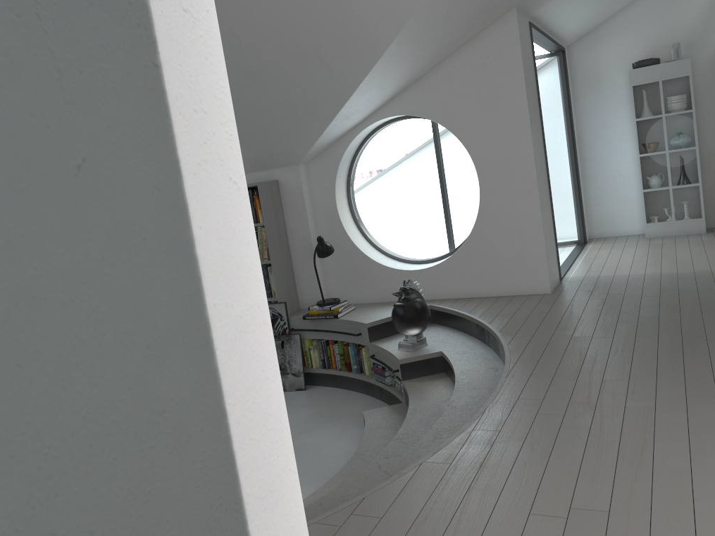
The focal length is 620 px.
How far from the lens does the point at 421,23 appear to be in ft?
14.3

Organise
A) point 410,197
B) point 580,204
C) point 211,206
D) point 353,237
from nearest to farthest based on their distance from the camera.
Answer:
point 211,206, point 353,237, point 580,204, point 410,197

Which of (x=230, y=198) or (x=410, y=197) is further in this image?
(x=410, y=197)

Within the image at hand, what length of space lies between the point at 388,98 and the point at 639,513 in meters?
4.32

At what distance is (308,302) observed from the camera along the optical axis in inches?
254

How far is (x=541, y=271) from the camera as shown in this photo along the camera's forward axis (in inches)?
216

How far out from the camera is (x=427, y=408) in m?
4.26

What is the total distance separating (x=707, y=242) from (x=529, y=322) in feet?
10.5

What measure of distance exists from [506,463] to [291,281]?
4056 millimetres

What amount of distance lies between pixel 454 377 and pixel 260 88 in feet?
9.07

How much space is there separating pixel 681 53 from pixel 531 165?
3.42 meters

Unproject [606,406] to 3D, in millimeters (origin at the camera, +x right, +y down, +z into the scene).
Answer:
(1201, 667, 3027)

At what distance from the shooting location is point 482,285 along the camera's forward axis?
5.74m

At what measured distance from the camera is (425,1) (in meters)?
4.03

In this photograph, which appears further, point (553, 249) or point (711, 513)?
point (553, 249)

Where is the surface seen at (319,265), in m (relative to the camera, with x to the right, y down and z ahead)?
(-0.39, -0.02, 6.39)

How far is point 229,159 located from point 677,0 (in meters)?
7.82

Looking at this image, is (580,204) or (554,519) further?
(580,204)

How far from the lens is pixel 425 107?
5.63 meters

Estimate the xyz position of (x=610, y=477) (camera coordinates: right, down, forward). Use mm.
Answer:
(965, 798, 2407)

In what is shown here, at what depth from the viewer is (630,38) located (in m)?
7.44

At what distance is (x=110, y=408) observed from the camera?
807 millimetres

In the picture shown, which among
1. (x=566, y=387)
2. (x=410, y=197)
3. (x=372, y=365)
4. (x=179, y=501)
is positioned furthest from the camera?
(x=410, y=197)
